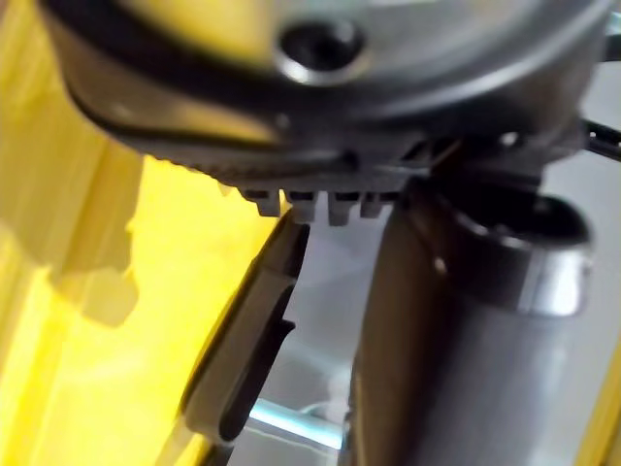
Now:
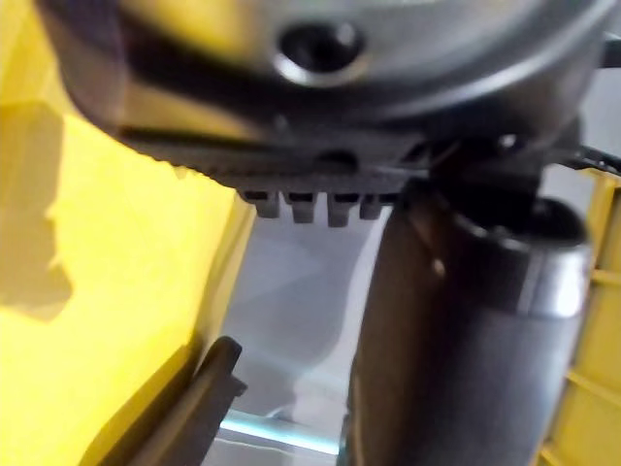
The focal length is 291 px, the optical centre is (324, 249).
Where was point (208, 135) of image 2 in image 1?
on the gripper
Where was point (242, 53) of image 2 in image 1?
moved
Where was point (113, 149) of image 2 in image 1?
hidden
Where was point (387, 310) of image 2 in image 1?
on the gripper
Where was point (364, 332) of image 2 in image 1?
on the gripper
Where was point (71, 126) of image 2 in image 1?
hidden
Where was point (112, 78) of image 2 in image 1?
moved
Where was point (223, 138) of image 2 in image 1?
on the gripper
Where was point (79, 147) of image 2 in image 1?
hidden
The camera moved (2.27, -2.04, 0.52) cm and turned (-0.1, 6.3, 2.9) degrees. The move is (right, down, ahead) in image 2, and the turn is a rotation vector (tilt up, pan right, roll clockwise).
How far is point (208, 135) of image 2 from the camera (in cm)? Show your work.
Match in image 1: it moves with the camera, so can't triangulate
Depth by eye ≈ 5.4 cm
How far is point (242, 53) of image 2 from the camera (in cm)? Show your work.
Match in image 1: it moved, so can't triangulate
Depth by eye ≈ 4.5 cm
